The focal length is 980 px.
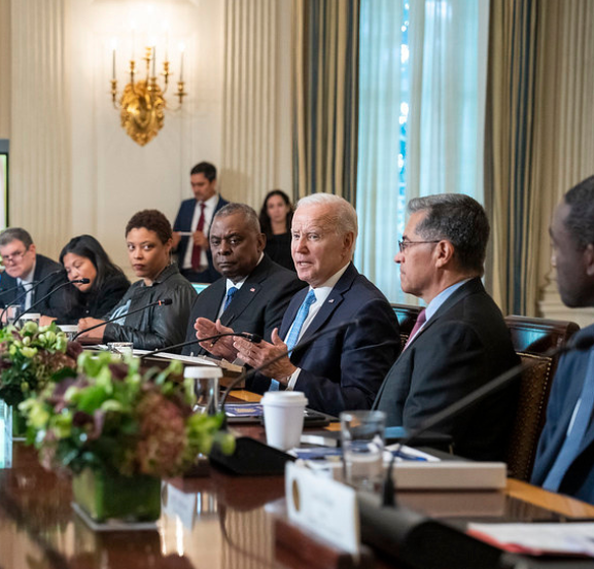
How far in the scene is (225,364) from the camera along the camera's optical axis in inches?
137

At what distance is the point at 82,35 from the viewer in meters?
7.77

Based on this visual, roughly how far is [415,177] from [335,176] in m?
0.69

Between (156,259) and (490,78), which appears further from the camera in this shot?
(490,78)

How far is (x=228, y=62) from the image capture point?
309 inches

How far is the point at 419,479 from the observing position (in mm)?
1751

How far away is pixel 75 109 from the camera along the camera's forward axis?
7772mm

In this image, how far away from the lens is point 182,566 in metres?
1.29

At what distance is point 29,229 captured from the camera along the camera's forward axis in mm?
7783

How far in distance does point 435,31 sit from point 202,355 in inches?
192

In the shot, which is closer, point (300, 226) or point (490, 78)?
point (300, 226)

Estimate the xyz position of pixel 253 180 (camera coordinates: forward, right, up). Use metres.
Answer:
(7.94, -0.35, 0.84)

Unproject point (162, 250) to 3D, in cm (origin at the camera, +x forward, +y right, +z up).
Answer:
(524, -72, 18)

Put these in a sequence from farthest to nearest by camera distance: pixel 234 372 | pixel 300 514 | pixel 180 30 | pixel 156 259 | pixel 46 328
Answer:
1. pixel 180 30
2. pixel 156 259
3. pixel 234 372
4. pixel 46 328
5. pixel 300 514

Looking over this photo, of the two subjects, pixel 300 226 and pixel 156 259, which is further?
pixel 156 259

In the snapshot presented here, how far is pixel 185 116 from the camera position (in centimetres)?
784

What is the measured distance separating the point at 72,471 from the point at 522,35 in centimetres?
753

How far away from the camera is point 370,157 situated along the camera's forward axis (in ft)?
26.8

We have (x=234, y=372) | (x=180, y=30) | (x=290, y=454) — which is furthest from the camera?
(x=180, y=30)

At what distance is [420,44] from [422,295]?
5.70 m

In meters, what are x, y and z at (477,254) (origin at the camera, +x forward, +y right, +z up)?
(2.81, 0.52, 0.09)

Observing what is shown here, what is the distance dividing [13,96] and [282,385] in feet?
17.3

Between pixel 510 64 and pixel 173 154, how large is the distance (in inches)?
115
